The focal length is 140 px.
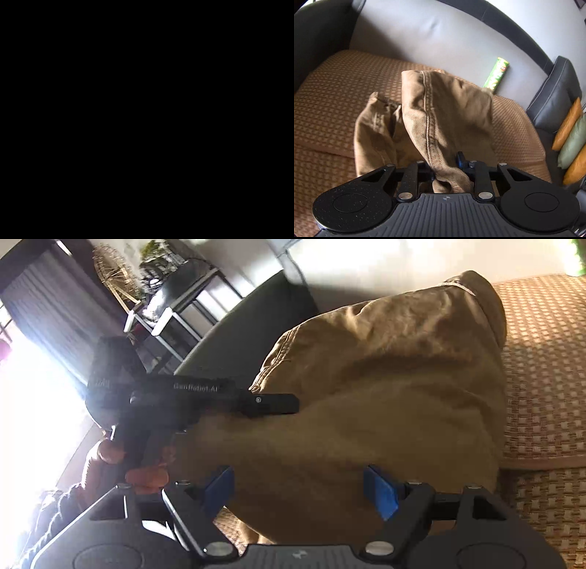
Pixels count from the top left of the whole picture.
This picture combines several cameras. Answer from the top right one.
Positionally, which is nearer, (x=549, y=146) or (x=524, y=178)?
(x=524, y=178)

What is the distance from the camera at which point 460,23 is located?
1.606 feet

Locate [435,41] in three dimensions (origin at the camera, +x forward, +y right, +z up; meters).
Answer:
(0.535, -0.038, 0.376)

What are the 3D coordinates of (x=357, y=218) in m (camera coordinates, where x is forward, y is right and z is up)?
(0.038, -0.037, -0.041)

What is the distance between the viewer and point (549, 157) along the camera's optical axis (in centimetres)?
64.1

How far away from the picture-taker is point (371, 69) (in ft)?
1.34

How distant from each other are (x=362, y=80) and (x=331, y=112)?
154mm

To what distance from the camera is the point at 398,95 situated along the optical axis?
1.273 feet

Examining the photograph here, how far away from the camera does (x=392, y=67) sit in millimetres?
470

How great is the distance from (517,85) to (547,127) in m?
0.40

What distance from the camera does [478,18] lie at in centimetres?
47.9

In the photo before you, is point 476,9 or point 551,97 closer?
point 476,9

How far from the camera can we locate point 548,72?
713 mm

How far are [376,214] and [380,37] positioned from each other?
2.140ft

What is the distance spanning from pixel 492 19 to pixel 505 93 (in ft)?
1.57

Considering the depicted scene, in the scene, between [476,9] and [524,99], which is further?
[524,99]

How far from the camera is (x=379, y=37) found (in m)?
0.47
